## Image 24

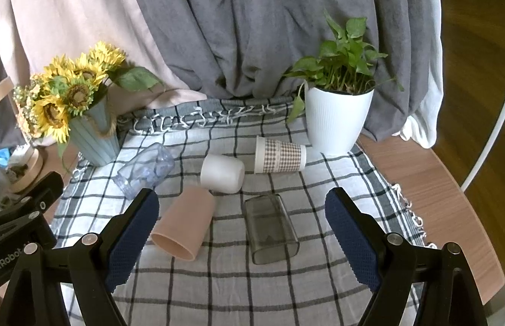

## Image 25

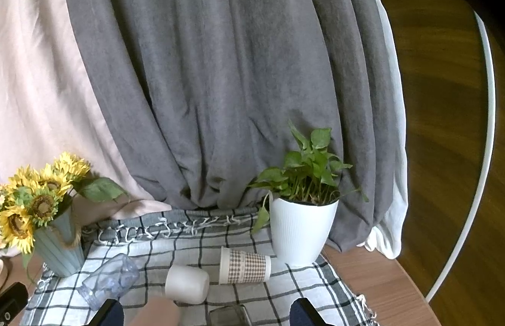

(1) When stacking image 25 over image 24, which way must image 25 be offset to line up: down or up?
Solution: up
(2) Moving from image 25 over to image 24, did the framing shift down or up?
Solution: down
